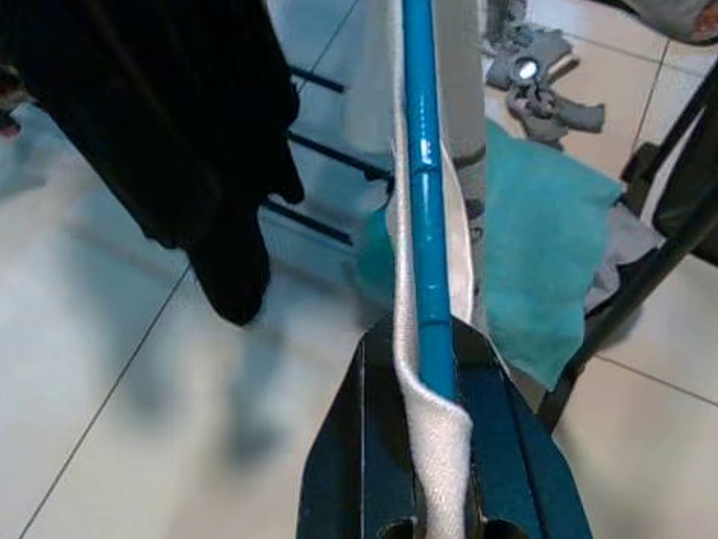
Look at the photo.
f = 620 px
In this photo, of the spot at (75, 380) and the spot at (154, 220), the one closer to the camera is the spot at (154, 220).
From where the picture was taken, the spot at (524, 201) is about 29 inches away.
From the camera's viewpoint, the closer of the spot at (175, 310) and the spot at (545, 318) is the spot at (545, 318).
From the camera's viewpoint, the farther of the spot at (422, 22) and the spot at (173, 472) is the spot at (173, 472).
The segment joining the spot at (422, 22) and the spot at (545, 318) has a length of 25 inches.
